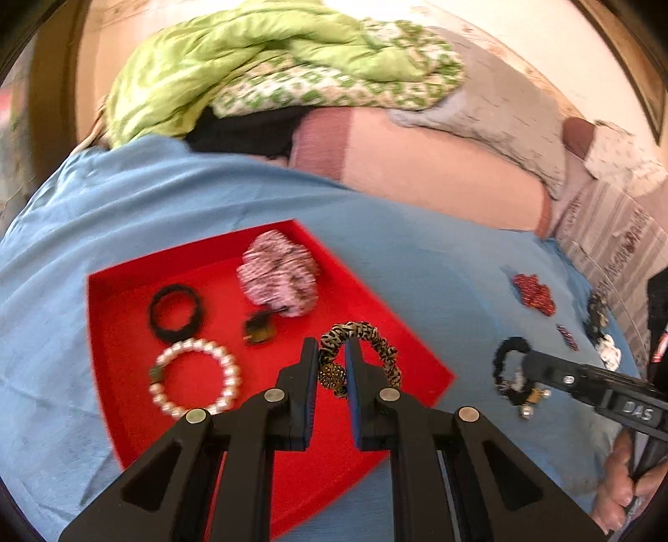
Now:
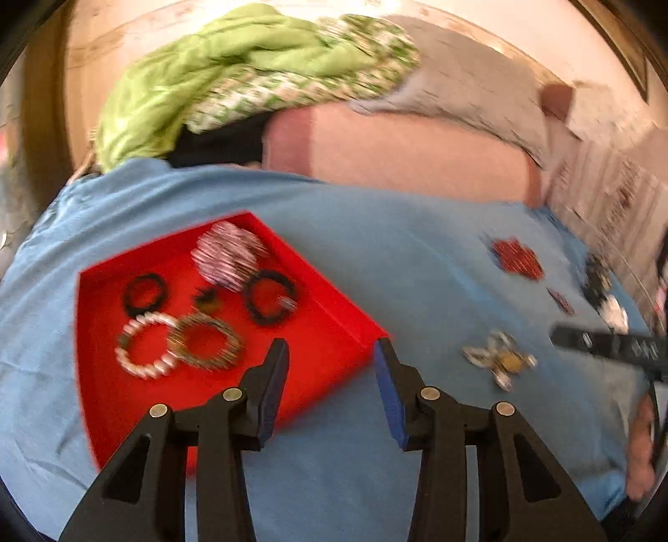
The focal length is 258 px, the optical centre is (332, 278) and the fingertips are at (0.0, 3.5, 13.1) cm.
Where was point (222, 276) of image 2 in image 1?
[273, 298]
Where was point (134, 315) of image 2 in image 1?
[166, 339]
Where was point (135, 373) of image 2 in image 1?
[175, 414]
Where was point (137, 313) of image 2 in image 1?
[170, 336]
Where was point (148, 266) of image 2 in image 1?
[177, 274]
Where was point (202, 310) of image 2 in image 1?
[251, 338]
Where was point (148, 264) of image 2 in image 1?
[177, 272]
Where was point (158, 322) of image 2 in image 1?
[199, 351]
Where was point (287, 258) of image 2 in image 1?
[341, 281]
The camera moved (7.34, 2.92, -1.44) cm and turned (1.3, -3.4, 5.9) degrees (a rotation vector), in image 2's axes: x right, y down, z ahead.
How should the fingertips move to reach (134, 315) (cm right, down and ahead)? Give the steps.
In image 1: (166, 339)
Lens distortion: too large to triangulate
Depth ≈ 19.2 cm
Right of the camera ≈ -19.0 cm
Down from the camera ≈ 3.5 cm
Offset = (right, down, depth) − fingertips = (-19.0, 3.5, 19.2) − (0.0, 3.5, 13.1) = (-19.0, 0.0, 6.1) cm
If I closed now, would that point be between the fingertips? no
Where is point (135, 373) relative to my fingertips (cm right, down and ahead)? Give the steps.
In image 1: (175, 414)
Lens distortion: too large to triangulate
Depth ≈ 15.2 cm
Right of the camera ≈ -15.8 cm
Down from the camera ≈ 7.6 cm
Offset = (right, down, depth) − fingertips = (-15.8, 7.6, 15.2) − (0.0, 3.5, 13.1) = (-15.8, 4.1, 2.1) cm
If I closed now, would that point be between the fingertips? no
